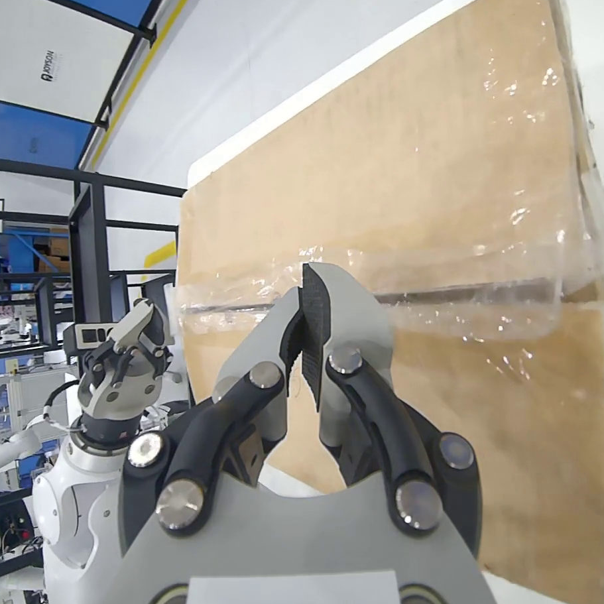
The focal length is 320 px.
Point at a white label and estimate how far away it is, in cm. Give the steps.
Position in the image: (349, 595)
Edges: (187, 596), (398, 596)
Apparent span = 398 - 187 = 211 px
Real span ≈ 4.0 cm
Distance = focal length × real span / apparent span = 320 × 4.0 / 211 = 6.1 cm
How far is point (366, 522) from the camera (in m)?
0.063
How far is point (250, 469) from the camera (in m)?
0.074
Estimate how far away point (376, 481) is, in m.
0.066
